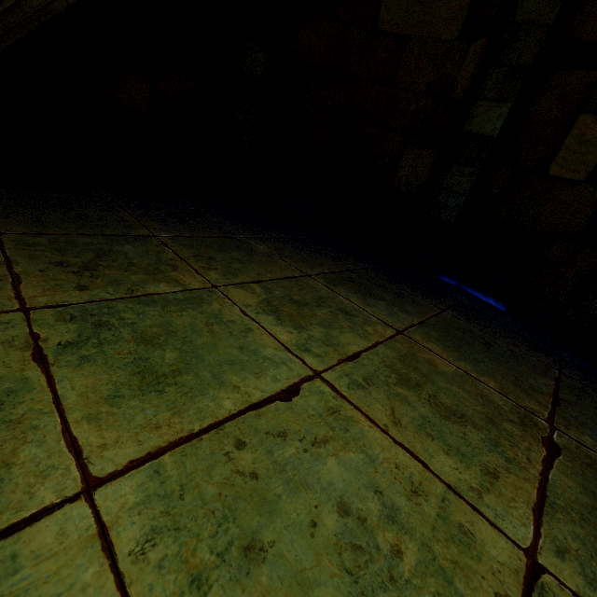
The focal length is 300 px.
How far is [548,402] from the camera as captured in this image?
2.18 m

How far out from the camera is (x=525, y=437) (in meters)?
1.74

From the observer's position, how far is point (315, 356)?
6.20 feet

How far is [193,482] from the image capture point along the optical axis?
1.03 m

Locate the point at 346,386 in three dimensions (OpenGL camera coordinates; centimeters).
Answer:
(28, -51, -171)

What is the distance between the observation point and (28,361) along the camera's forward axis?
4.19ft

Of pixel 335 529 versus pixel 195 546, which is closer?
pixel 195 546

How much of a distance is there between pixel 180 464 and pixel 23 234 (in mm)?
2306

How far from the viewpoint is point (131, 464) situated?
1.03m

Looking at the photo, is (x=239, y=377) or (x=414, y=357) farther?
(x=414, y=357)

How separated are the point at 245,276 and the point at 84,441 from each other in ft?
5.95

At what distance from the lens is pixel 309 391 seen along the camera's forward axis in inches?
62.6

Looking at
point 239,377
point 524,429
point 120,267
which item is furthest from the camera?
point 120,267

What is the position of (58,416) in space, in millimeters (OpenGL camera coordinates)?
(-887, -436, -1103)

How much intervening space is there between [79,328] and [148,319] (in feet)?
1.09

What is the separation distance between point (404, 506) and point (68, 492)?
1158mm

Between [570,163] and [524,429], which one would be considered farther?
[570,163]

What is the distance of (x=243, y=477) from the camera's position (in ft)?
3.58

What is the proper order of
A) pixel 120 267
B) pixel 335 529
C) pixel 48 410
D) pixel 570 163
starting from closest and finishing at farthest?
pixel 335 529
pixel 48 410
pixel 120 267
pixel 570 163

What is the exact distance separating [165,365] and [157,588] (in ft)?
2.85

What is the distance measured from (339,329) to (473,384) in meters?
1.01

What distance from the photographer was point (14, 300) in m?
1.59

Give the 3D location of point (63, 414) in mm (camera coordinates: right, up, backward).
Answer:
(-877, -434, -1115)
